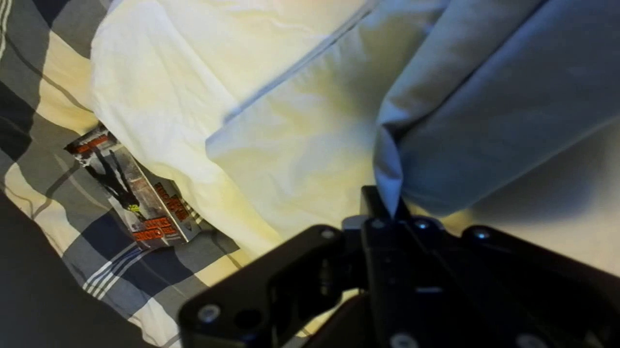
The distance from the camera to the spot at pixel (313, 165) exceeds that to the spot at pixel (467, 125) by 79 millimeters.
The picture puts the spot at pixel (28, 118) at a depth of 496 millimeters.
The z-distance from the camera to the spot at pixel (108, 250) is 554 millimeters.
